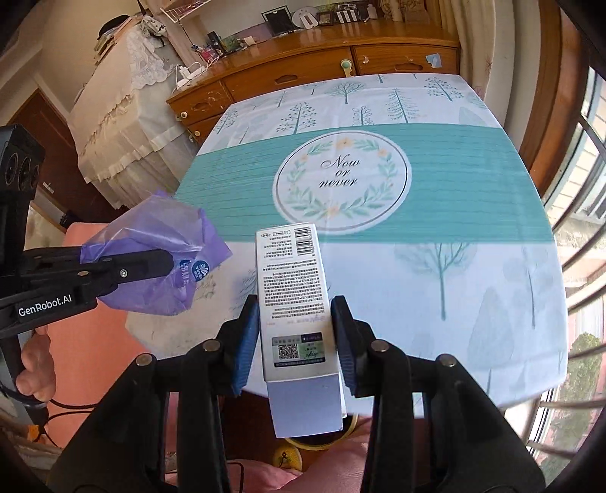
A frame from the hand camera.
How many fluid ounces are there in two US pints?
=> 32 fluid ounces
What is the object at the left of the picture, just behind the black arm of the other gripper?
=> It is a crumpled, translucent purple plastic bag.
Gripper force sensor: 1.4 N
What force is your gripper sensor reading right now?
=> My gripper force sensor reads 1.4 N.
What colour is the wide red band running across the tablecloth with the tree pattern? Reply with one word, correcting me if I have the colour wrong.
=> Teal
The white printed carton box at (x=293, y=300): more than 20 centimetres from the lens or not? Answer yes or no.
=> No
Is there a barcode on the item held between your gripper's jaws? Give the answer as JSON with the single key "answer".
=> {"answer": "yes"}
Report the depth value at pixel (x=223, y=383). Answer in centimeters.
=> 7
